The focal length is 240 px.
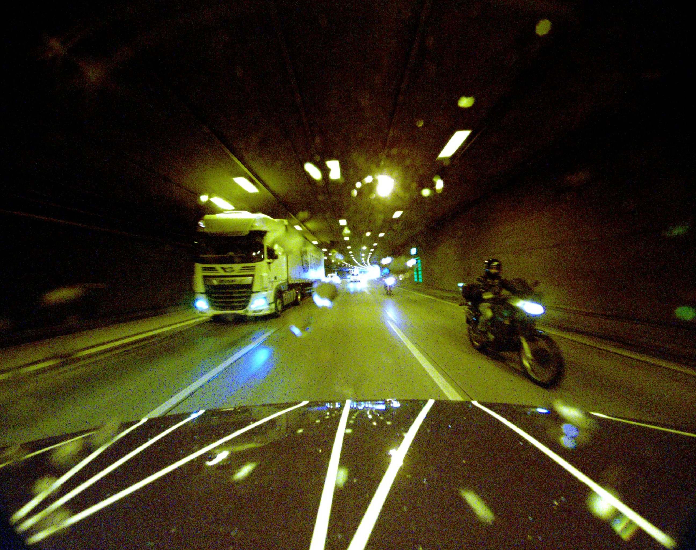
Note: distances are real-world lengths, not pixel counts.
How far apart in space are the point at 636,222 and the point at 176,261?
18.0 meters

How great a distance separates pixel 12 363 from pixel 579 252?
13.9 meters

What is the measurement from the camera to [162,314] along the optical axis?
11.2 metres

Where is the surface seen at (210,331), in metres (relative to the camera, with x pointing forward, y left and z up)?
(7.69, 4.38, -1.70)

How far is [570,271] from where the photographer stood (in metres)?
7.10

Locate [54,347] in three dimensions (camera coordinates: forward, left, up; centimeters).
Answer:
(650, 784, -185)

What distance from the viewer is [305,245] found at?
15.0 metres

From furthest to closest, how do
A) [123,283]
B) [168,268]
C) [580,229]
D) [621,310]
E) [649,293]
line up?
[168,268] → [123,283] → [580,229] → [621,310] → [649,293]

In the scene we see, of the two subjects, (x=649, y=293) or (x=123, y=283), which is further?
(x=123, y=283)

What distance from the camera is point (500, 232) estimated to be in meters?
10.2

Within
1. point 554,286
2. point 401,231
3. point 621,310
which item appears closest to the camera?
point 621,310

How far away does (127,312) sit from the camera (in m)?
10.5

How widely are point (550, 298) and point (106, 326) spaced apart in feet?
49.9

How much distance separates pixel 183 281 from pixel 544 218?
56.3 feet

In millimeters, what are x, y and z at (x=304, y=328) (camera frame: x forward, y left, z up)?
(7781, 1421, -1617)

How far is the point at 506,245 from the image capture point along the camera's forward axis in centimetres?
989

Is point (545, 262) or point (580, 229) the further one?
point (545, 262)

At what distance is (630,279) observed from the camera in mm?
5584

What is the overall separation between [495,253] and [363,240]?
49.1 feet

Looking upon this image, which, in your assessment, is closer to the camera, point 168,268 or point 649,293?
point 649,293

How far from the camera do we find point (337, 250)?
3491 cm

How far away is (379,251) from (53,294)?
36637 mm

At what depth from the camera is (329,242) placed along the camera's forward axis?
81.0 feet
